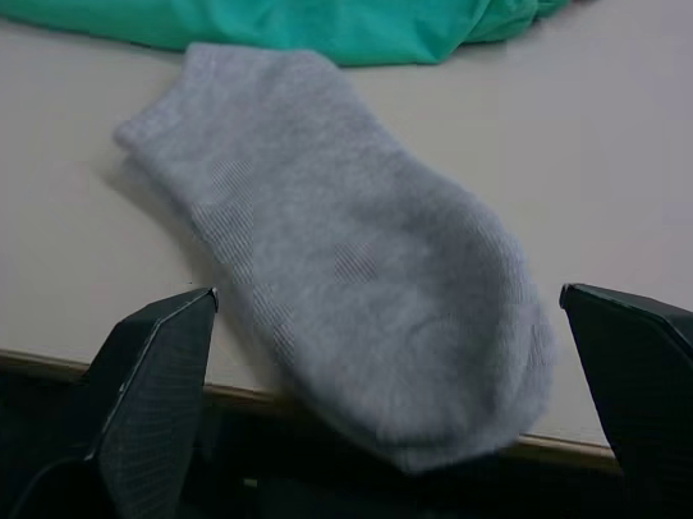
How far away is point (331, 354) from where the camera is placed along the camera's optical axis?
0.448ft

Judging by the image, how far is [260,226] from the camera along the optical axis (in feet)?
0.54

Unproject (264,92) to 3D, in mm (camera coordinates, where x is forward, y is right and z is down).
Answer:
(216, -36, -72)

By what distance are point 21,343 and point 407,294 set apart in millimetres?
139

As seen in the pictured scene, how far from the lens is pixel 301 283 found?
15.2cm

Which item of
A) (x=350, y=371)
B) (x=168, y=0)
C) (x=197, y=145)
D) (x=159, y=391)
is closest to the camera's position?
(x=159, y=391)

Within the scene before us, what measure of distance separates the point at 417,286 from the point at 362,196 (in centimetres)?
4.3

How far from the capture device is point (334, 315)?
0.15 m

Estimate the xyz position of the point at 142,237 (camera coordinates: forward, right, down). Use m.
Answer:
(0.200, -0.082, -0.009)

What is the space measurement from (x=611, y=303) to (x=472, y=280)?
0.180 feet

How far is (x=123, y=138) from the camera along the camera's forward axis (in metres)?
0.21

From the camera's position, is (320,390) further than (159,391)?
Yes

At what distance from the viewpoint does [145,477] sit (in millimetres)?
64

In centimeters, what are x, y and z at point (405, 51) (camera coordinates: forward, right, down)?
(25.6, 3.0, -10.6)

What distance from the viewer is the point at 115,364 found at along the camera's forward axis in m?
0.07

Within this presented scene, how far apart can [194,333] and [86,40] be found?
28.7 cm

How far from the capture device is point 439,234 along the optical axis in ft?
0.51

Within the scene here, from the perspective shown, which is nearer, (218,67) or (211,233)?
(211,233)

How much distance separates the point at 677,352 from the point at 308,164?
138 mm

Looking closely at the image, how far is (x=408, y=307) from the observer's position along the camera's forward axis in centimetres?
14.6

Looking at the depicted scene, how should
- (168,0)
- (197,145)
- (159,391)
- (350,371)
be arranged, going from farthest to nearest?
(168,0) > (197,145) > (350,371) > (159,391)

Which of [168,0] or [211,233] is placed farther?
[168,0]

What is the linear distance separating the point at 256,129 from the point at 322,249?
0.07 metres
